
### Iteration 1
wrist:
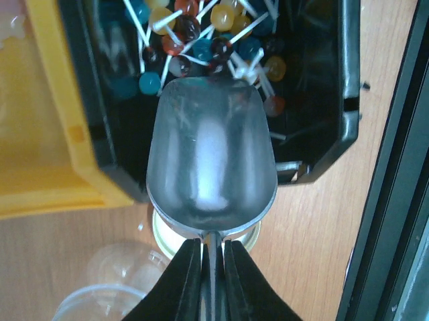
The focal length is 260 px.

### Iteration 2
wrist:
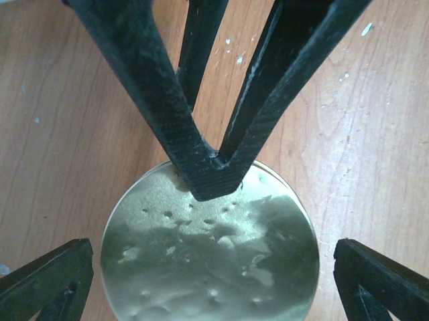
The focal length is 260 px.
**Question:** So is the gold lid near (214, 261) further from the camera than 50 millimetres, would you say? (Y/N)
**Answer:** Y

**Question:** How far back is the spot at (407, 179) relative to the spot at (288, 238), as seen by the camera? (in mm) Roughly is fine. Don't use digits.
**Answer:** Seventy-four millimetres

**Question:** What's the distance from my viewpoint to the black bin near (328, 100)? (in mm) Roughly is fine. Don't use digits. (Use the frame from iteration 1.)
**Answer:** One hundred nineteen millimetres

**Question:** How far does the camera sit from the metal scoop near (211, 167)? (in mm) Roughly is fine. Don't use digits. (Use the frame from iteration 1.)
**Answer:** One hundred fifteen millimetres

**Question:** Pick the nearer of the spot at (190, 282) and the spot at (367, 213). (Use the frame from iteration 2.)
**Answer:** The spot at (190, 282)

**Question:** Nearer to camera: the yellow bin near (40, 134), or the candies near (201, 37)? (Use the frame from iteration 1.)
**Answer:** The candies

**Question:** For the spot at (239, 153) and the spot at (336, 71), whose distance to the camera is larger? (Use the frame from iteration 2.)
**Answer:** The spot at (336, 71)

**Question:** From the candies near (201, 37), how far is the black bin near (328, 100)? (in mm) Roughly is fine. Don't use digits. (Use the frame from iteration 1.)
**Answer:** Eighty-nine millimetres

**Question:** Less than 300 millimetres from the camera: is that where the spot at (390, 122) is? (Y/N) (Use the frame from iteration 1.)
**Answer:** Y

